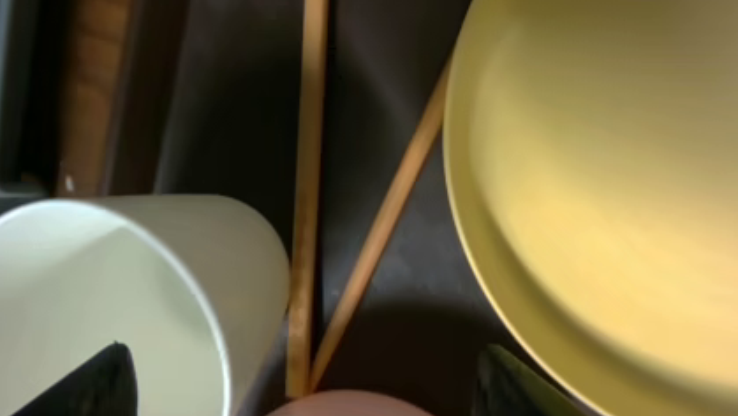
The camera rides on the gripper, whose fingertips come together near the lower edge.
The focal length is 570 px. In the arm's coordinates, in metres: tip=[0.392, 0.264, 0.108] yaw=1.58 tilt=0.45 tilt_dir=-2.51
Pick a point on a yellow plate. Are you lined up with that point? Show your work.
Yellow plate: at (671, 152)
Spot straight below the gripper: (385, 263)
Offset right in the picture ≈ 0.089 m
Offset up in the picture ≈ 0.040 m
Picture right, in the arm's axes = (cos(yaw), sin(yaw)) = (cos(1.58), sin(1.58)) = (-0.009, 1.000)
Picture up, in the arm's axes = (-sin(yaw), cos(yaw)) = (-1.000, -0.009)
Move = offset right × picture right + offset up × picture up = 0.089 × (-0.009, 1.000) + 0.040 × (-1.000, -0.009) = (-0.041, 0.089) m
Target = tip + move = (0.392, 0.264) + (-0.041, 0.089) = (0.351, 0.353) m
Length of the move = √((-0.041)² + 0.089²) = 0.098 m
Lined up (within 0.02 m)? 0.098 ≥ 0.02, so no
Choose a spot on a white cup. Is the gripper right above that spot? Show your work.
White cup: at (92, 332)
Spot straight below the gripper: (385, 263)
Offset right in the picture ≈ -0.089 m
Offset up in the picture ≈ -0.020 m
Picture right, in the arm's axes = (cos(yaw), sin(yaw)) = (cos(1.58), sin(1.58)) = (-0.009, 1.000)
Picture up, in the arm's axes = (-sin(yaw), cos(yaw)) = (-1.000, -0.009)
Move = offset right × picture right + offset up × picture up = -0.089 × (-0.009, 1.000) + (-0.020) × (-1.000, -0.009) = (0.021, -0.089) m
Target = tip + move = (0.392, 0.264) + (0.021, -0.089) = (0.413, 0.175) m
Length of the move = √(0.021² + (-0.089)²) = 0.091 m
Lined up (within 0.02 m)? 0.091 ≥ 0.02, so no
